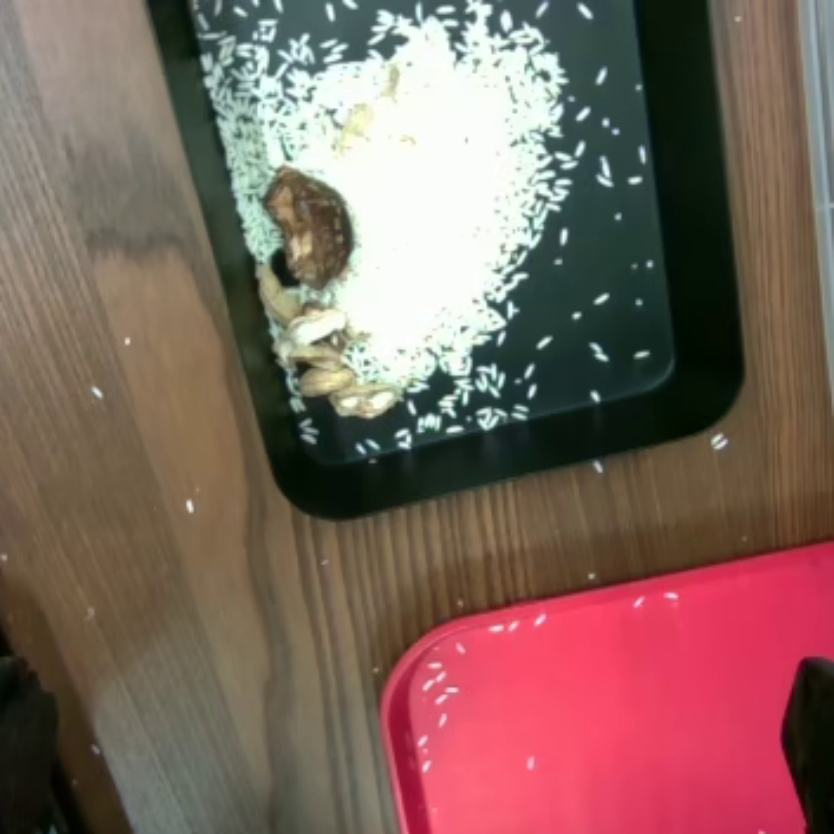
- jaw tip to the red tray seen at (584,709) distance: 0.31 m
- claw tip to the black tray seen at (667,393) distance: 0.27 m
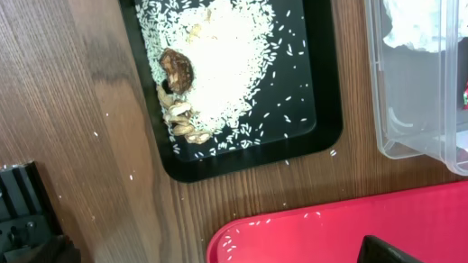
- jaw tip to the black tray seen at (188,169) distance: 0.23 m
- claw tip to the red tray seen at (283,254) distance: 0.31 m
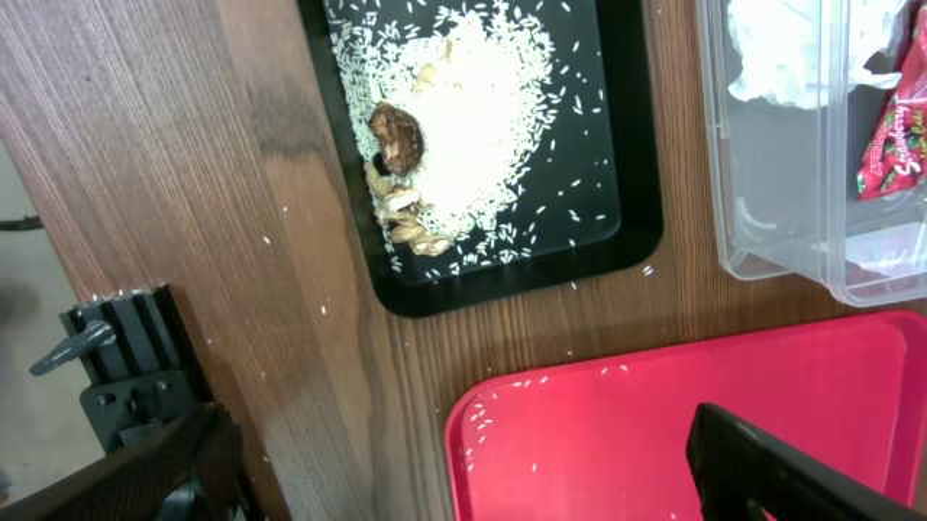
- jaw tip to the red tray seen at (565,434) distance: 0.31 m
- claw tip to the black tray seen at (616,240) distance: 0.27 m
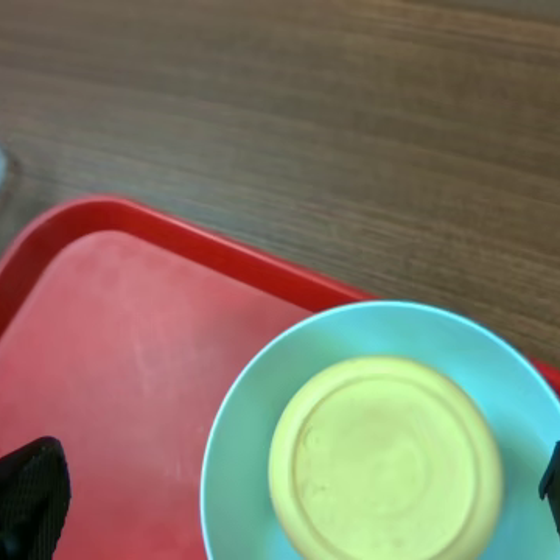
- jaw tip to the pale blue bowl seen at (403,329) distance: 0.09 m
